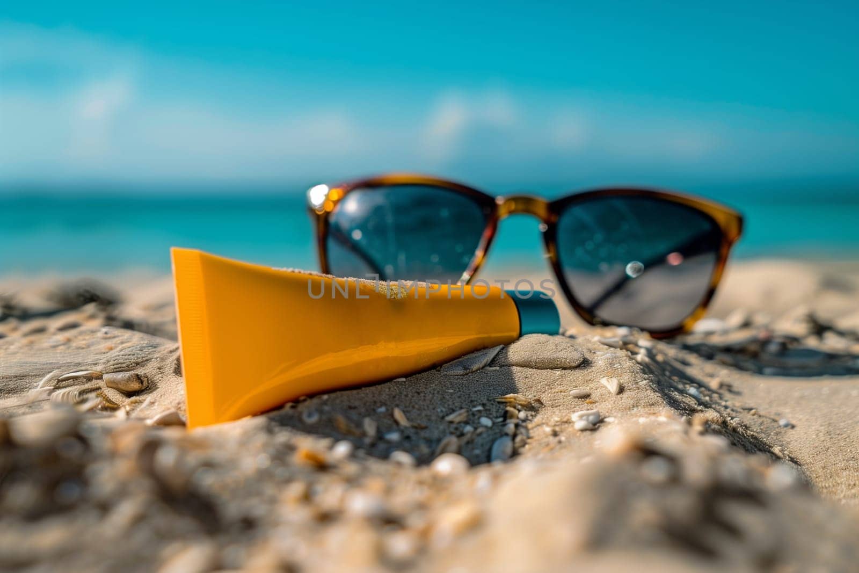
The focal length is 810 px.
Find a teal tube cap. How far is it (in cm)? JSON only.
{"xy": [536, 313], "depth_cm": 21.7}
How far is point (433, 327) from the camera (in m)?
0.194
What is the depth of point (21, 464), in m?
0.124
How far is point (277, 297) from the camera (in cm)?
17.2
